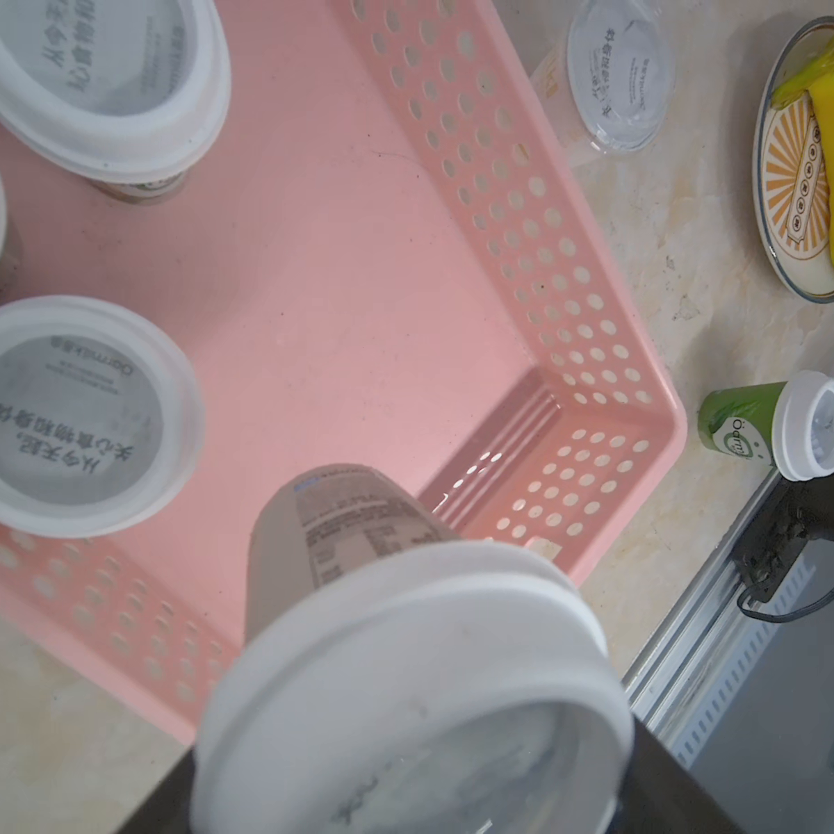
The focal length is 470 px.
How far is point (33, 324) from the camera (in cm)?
13.2
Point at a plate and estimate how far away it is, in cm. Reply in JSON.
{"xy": [791, 189], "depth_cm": 38.5}
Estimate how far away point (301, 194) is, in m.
0.228
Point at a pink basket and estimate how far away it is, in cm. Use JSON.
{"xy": [374, 270], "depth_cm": 24.7}
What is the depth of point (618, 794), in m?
0.067
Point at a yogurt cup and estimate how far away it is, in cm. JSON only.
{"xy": [64, 395], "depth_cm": 14.2}
